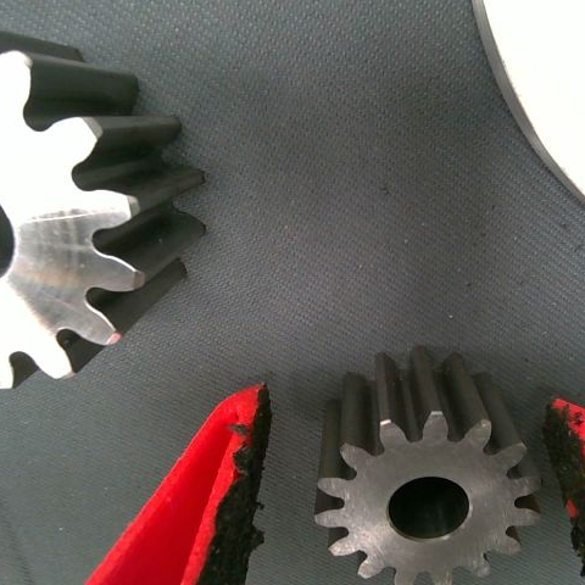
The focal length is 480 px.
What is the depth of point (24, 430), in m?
0.110
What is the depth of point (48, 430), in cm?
11.0
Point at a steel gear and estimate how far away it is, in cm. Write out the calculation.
Position in the image: (471, 480)
Edge pixels: (321, 466), (533, 466)
Apparent size = 533 - 321 = 212 px
Real size ≈ 3.7 cm
Depth = focal length * real size / apparent size = 480 * 3.7 / 212 = 8.4 cm
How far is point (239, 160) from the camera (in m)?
0.088
